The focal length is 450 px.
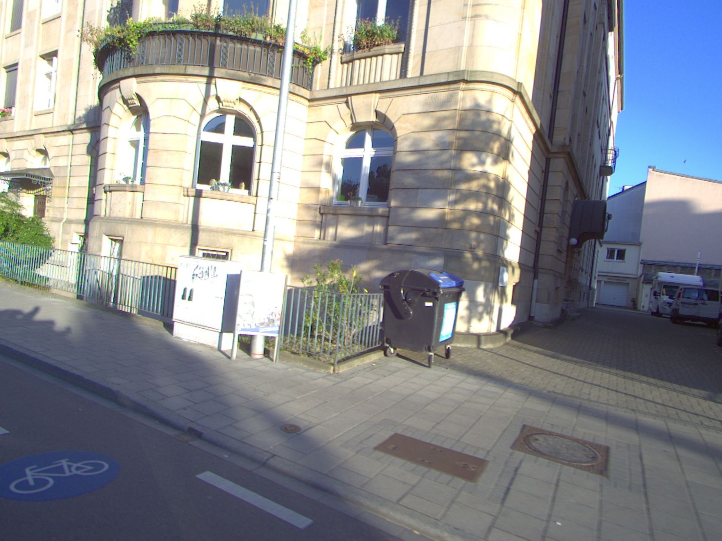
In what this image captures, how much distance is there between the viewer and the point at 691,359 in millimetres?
10448

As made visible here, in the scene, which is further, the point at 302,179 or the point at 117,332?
the point at 302,179

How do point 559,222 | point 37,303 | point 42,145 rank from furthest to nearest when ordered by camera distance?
point 42,145
point 559,222
point 37,303

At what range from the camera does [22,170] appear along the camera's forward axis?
62.6ft

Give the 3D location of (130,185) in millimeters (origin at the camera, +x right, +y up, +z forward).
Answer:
(-5889, 2092, 11226)

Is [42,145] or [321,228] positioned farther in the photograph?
[42,145]

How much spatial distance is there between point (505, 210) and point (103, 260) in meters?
9.95

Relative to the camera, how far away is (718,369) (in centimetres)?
933

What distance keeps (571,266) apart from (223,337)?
52.4 ft

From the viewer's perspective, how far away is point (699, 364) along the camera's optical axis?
9.67 metres

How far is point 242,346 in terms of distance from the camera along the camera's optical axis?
23.1ft

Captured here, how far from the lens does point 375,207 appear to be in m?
10.6

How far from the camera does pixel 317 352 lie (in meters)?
7.15

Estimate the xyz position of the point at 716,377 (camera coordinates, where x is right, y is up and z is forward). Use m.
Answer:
(6.77, -1.96, 8.69)

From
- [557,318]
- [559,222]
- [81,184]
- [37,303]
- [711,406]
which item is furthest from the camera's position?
[81,184]

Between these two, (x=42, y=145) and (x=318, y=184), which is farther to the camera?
(x=42, y=145)

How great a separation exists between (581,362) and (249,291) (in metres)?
6.57

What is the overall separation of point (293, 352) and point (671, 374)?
274 inches

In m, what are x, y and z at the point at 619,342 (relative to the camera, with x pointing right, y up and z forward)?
(6.82, -1.83, 11.99)

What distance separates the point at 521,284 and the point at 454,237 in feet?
11.8

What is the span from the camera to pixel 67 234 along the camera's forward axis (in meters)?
16.8

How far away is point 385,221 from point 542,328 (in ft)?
20.0

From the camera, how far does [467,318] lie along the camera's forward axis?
9.26 metres
